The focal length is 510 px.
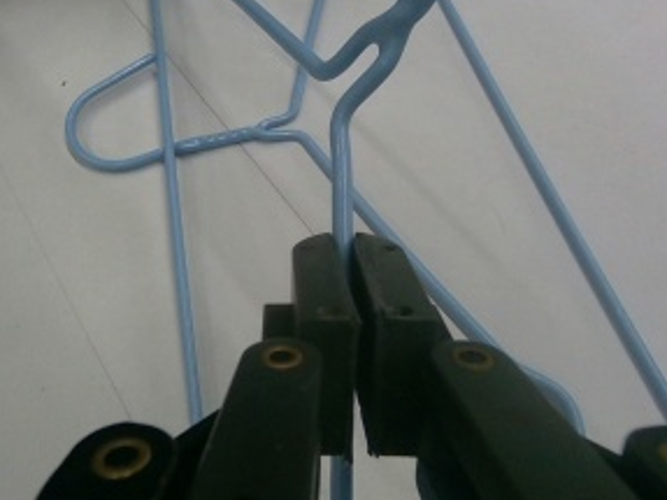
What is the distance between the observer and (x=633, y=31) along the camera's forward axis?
0.274 meters

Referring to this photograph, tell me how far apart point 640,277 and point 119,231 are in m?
0.205

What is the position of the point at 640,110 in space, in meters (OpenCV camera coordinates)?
(0.143, -0.065, 0.247)

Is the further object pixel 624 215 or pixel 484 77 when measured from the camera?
pixel 484 77

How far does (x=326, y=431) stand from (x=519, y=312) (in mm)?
136

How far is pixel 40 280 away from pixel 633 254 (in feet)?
0.759

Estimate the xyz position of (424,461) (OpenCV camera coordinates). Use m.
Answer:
(0.013, 0.032, 0.077)

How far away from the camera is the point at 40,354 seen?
17.0 cm

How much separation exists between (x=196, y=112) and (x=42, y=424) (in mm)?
142

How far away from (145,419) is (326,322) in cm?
11.6

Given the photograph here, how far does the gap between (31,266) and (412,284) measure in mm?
163

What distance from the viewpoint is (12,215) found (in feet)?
0.640

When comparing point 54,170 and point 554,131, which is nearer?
point 54,170

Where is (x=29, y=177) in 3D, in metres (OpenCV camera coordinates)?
(-0.129, -0.031, 0.204)

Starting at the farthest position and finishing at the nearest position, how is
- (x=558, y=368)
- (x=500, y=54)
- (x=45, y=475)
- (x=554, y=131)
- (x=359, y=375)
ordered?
1. (x=500, y=54)
2. (x=554, y=131)
3. (x=558, y=368)
4. (x=45, y=475)
5. (x=359, y=375)

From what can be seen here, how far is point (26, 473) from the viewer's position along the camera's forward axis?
0.500 feet

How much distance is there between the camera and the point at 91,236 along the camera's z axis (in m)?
0.194

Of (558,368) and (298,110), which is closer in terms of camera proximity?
(558,368)

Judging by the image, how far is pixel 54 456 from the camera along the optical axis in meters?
0.155

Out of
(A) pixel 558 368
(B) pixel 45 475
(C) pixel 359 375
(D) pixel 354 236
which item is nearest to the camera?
(C) pixel 359 375

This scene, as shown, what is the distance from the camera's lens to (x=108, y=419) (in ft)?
0.533

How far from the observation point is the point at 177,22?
0.833 ft

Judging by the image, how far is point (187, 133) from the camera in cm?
22.1
